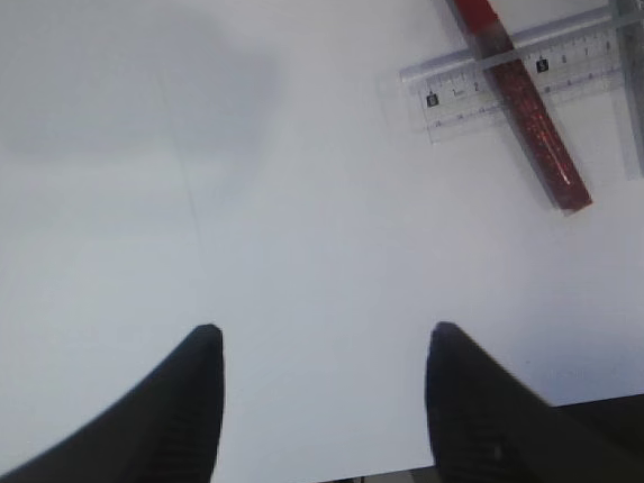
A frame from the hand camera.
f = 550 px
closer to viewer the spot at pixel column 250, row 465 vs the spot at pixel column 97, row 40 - The spot at pixel column 97, row 40.
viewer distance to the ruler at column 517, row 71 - 24.3 centimeters.
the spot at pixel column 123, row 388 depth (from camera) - 28.7 centimeters.
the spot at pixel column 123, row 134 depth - 25.4 centimeters.
